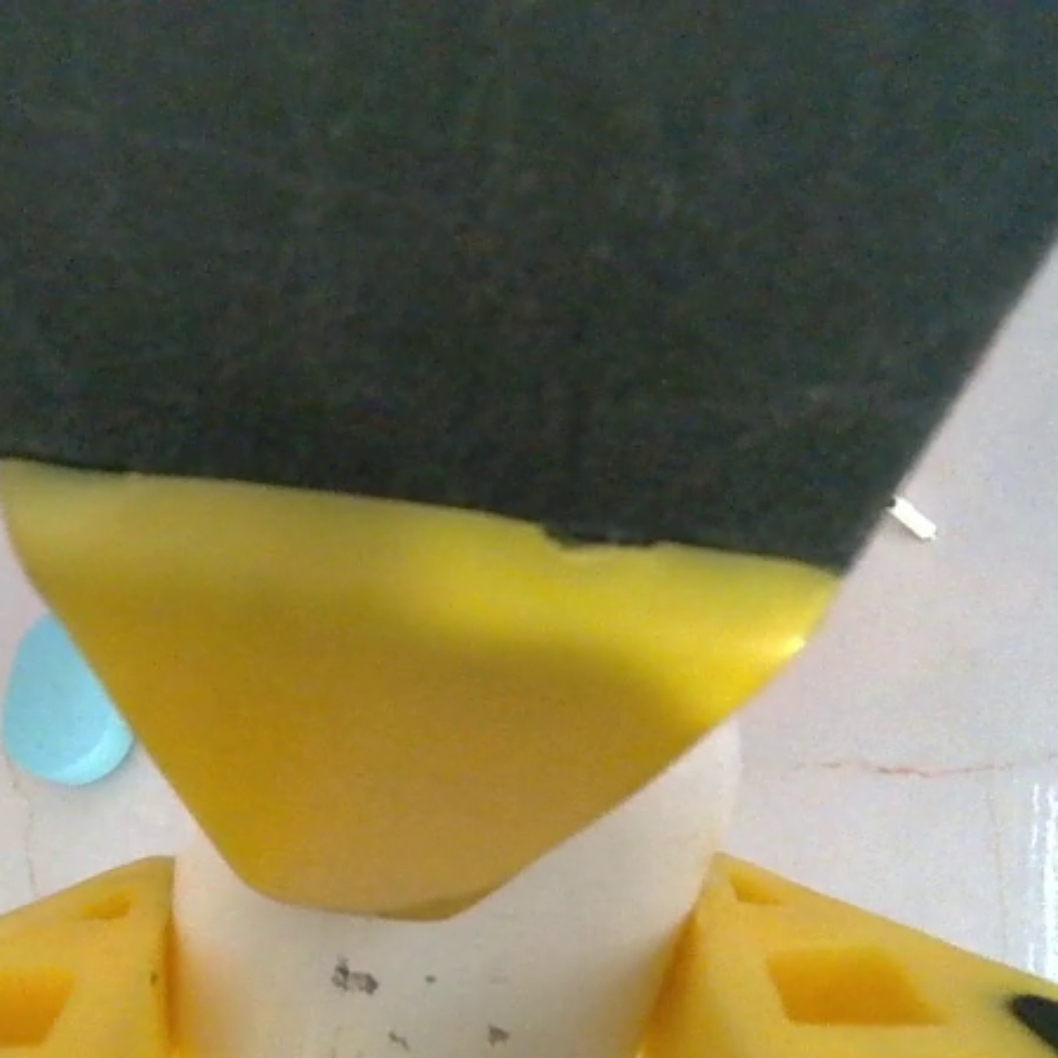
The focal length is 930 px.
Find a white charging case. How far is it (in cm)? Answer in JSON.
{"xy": [406, 1026], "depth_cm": 6.9}
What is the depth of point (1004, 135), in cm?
3.2
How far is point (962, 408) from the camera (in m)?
0.32
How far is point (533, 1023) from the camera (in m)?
0.07
